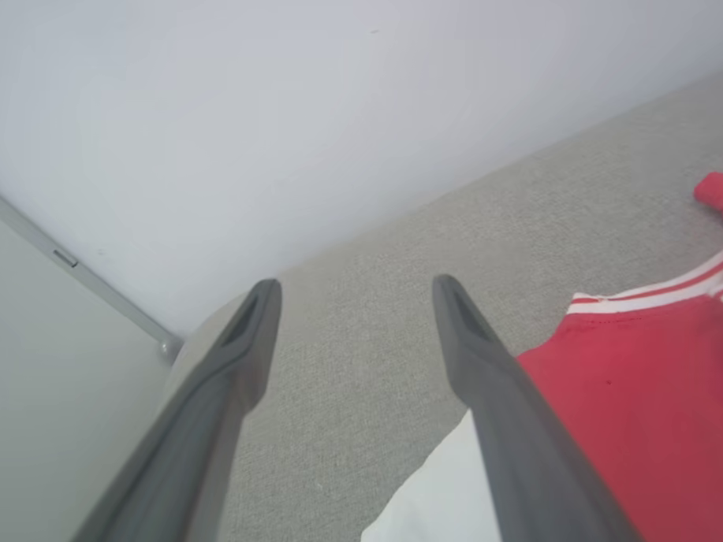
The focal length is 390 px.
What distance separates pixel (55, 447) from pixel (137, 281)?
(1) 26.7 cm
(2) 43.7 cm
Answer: (1)
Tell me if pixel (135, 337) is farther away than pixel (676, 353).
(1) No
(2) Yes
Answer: (2)
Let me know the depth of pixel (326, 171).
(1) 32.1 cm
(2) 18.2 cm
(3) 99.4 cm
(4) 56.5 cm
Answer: (4)
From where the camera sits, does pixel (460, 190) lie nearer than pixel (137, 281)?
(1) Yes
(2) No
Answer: (1)
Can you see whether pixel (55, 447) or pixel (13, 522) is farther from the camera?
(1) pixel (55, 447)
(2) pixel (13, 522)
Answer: (1)
